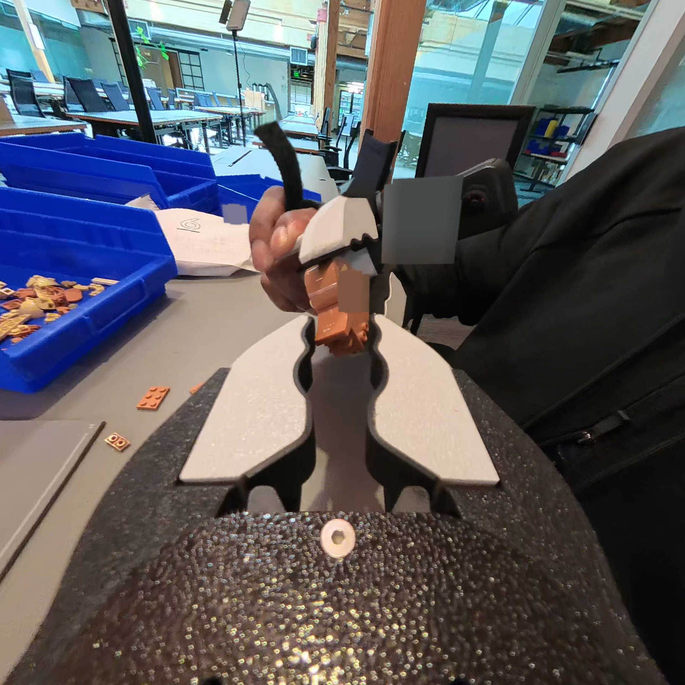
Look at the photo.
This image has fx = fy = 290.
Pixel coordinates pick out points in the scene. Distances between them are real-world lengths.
Input: How far would I have to move to get from the spot at pixel (680, 138) to the spot at pixel (639, 220) in a straight line?
Output: I get 77 mm.
Input: Tell me which of the spot at pixel (680, 138) and the spot at pixel (386, 285) is more distant from the lens.
Output: Looks like the spot at pixel (680, 138).
Input: How far apart, point to point, are the spot at pixel (164, 175) and the spot at pixel (536, 258)?
Output: They're about 759 mm apart.
Input: The spot at pixel (536, 258) farther than the spot at pixel (639, 220) by?
Output: My estimate is 64 mm.
Input: Compute the depth of the spot at pixel (573, 474) in camera coordinates.
Output: Looks like 214 mm.
Input: Determine whether the spot at pixel (164, 175) is positioned at a distance of less than 300 mm from the camera. Answer yes or no.
Output: No
